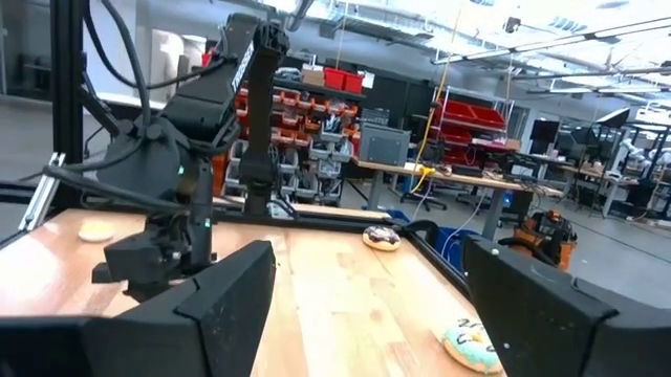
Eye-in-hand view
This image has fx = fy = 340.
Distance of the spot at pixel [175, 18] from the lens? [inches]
163.4in.
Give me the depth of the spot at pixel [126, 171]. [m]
0.270m.
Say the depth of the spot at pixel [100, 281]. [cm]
33.8cm.
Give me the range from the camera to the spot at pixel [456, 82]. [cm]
492.4cm.
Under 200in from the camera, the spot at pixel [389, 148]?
Yes.
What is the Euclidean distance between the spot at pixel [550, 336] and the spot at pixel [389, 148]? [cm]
232.0cm.
